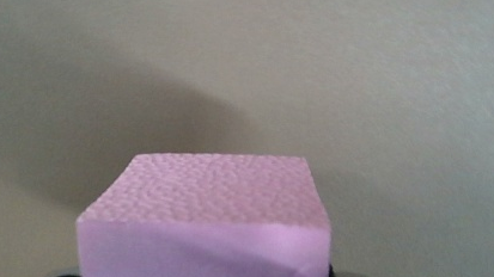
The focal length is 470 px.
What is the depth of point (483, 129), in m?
0.219
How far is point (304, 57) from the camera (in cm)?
21.4
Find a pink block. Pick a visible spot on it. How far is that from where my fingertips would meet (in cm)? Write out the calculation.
Where the fingertips would meet: at (217, 261), depth ≈ 16.4 cm
Pink block: at (203, 248), depth ≈ 10.7 cm
Ahead = object depth − fingertip depth = 10.7 − 16.4 = -5.7 cm
Right of the fingertips ≈ 0.0 cm
Down from the fingertips ≈ -2.5 cm
Distance = √(ahead² + right² + down²) = √((-5.7)² + 0.0² + (-2.5)²) = 6.2 cm
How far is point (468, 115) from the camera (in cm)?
21.8
